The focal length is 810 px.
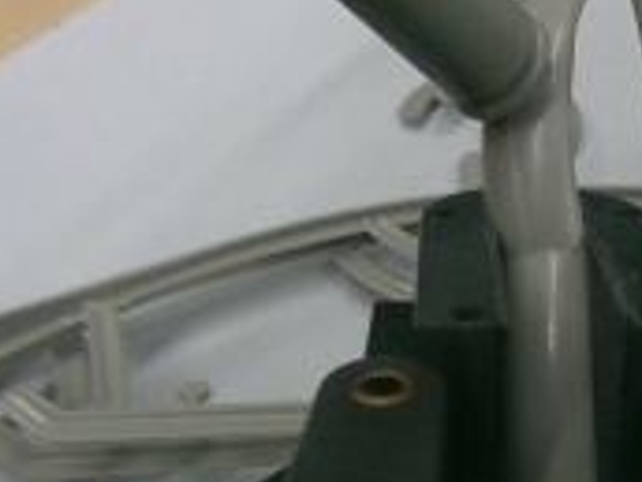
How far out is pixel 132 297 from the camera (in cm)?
30.4

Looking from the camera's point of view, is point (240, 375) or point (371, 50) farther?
point (371, 50)

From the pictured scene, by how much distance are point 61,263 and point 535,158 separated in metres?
0.285

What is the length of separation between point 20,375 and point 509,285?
266 mm

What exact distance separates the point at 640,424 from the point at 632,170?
0.921 feet

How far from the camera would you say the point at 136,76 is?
1.339 ft

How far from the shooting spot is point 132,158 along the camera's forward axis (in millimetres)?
376

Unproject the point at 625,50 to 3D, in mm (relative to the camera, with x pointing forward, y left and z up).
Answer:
(375, -148, 93)

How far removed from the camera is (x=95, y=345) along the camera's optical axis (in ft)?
0.957

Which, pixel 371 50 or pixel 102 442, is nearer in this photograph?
pixel 102 442

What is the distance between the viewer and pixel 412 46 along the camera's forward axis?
0.282ft

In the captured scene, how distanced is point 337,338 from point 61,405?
9.8 centimetres

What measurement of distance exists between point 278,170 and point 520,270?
10.86 inches

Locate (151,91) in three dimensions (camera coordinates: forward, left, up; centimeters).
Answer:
(40.1, 7.8, 7.1)

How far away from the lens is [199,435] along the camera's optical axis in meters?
0.273

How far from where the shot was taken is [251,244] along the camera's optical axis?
0.311 metres

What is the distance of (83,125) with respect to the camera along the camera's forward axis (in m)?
0.393

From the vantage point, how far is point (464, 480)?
7.9 cm

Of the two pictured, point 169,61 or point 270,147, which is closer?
point 270,147

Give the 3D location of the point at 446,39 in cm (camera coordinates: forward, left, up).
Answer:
(8.4, -1.3, 2.1)

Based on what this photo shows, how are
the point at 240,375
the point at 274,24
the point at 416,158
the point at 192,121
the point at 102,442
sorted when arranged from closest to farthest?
1. the point at 102,442
2. the point at 240,375
3. the point at 416,158
4. the point at 192,121
5. the point at 274,24

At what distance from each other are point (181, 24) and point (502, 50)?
36.3cm

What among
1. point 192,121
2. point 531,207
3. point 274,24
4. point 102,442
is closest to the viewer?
point 531,207
